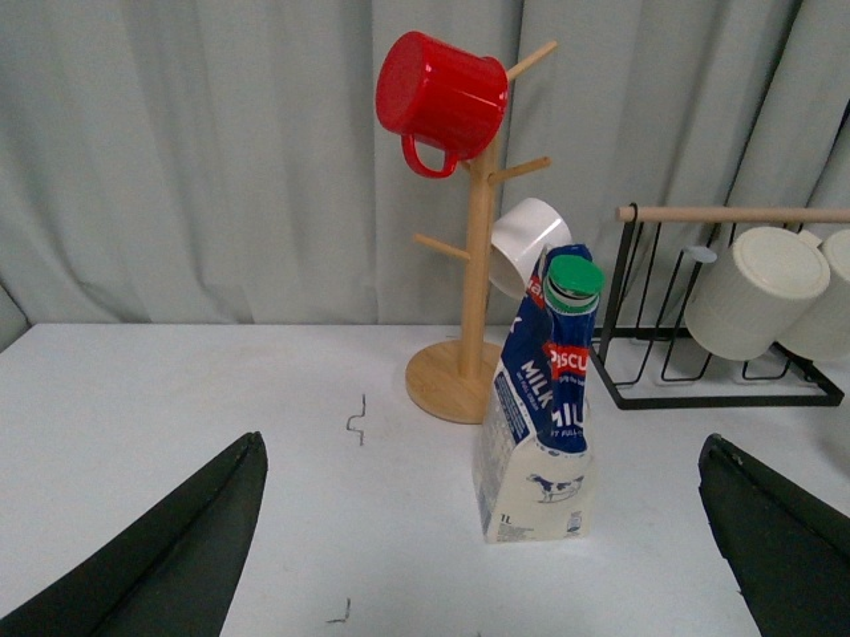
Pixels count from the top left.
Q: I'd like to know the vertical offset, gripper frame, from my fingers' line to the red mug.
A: up by 0.027m
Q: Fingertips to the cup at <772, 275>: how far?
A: around 0.411m
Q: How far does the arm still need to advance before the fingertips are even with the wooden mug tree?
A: around 0.355m
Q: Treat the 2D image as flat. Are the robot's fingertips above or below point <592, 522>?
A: above
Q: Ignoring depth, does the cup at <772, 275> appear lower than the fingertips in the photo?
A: no
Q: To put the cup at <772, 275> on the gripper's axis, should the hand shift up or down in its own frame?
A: down
